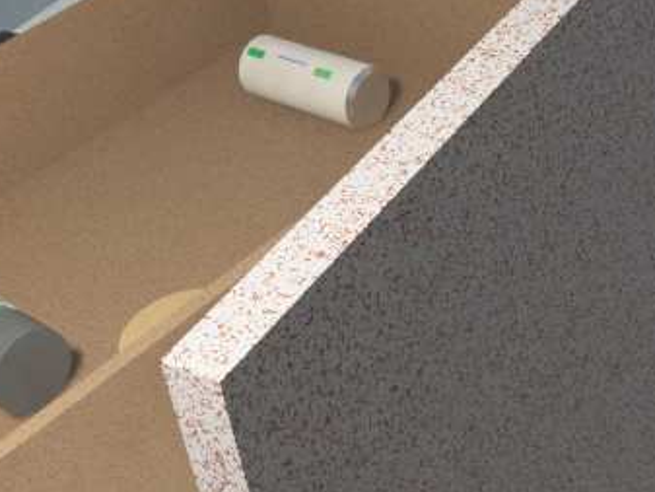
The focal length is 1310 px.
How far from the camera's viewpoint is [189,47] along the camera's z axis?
1183 mm

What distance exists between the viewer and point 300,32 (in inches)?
48.35

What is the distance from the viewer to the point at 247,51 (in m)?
1.114

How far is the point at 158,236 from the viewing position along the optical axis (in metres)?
0.996

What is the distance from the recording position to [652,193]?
1.924 feet

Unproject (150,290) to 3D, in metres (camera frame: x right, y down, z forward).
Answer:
(-0.128, 0.032, 0.941)

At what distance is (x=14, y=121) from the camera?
106.5 cm

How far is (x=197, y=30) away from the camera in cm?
118.3

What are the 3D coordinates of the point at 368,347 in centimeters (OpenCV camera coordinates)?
(1.2, 3.1, 39.8)

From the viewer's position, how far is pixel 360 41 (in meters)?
1.176

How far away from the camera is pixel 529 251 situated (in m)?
0.486
